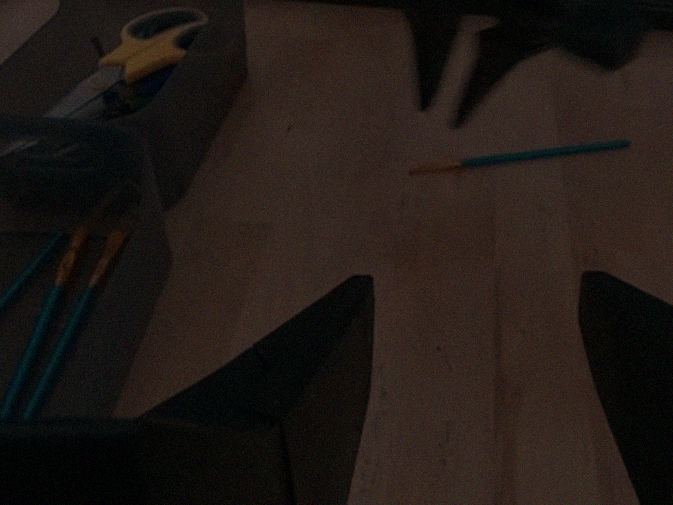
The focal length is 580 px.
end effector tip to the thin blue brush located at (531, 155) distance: 31.2 centimetres
